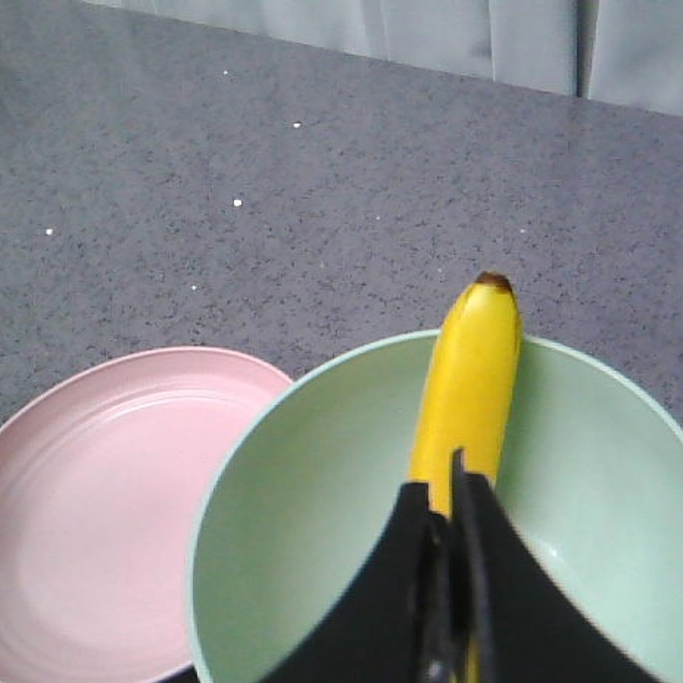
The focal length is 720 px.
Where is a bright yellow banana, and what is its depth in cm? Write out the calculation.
Position in the image: (474, 359)
Edge pixels: (426, 385), (510, 402)
Size in pixels = √((510 − 426)² + (402 − 385)²) = 86 px
Actual size ≈ 3.7 cm
Depth = focal length × actual size / size in pixels = 720 × 3.7 / 86 = 31.0 cm
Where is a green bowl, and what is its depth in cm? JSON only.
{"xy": [608, 493], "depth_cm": 33.2}
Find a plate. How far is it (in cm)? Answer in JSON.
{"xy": [86, 492], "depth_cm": 39.9}
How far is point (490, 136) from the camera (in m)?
0.63
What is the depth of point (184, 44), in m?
0.80
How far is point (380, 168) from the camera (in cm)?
61.0
